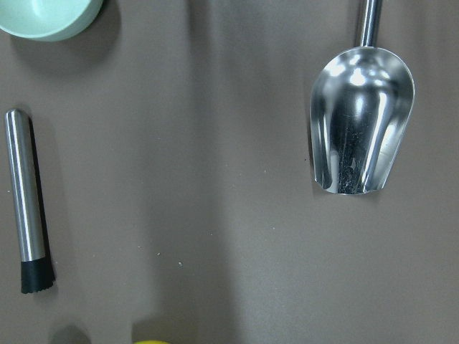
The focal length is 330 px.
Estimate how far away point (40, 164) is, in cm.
38.8
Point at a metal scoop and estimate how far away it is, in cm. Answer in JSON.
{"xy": [363, 89], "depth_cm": 31.9}
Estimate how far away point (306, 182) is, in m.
0.36
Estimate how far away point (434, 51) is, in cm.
34.6
